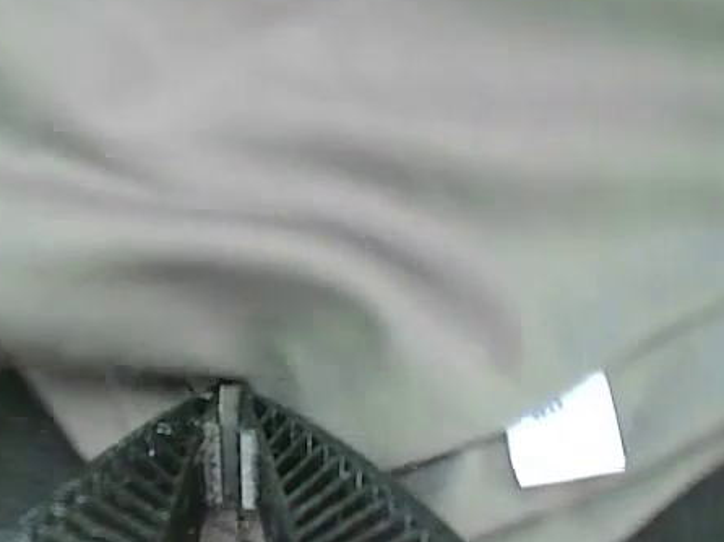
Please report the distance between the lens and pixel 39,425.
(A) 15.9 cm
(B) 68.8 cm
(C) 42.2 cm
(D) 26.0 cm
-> A
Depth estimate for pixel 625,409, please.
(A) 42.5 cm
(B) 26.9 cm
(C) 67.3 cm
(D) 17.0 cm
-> D
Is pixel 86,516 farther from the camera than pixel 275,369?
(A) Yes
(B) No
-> B
